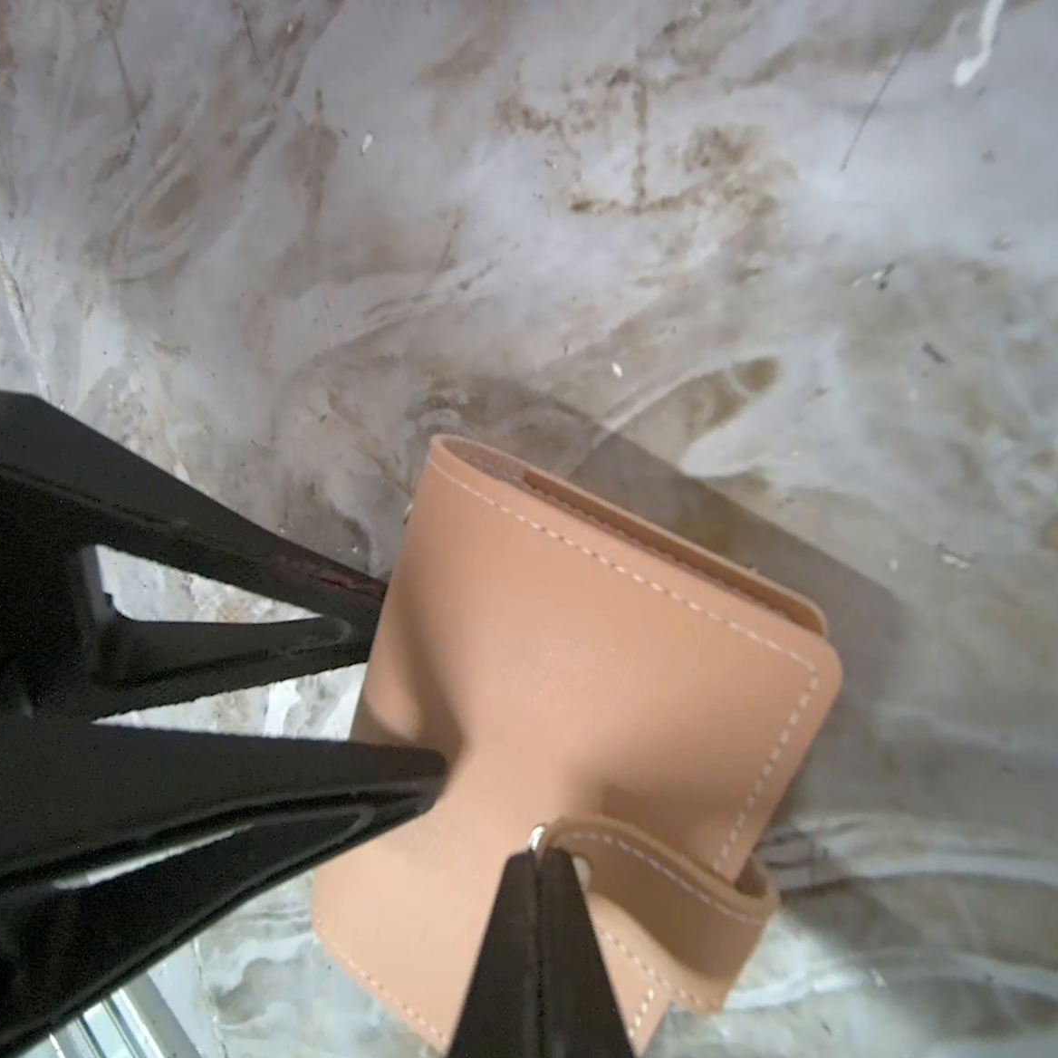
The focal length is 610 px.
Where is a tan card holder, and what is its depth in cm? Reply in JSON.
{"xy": [620, 681], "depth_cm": 9.6}
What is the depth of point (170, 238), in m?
0.170
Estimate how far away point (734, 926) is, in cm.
9.3
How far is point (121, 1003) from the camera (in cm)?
22.7
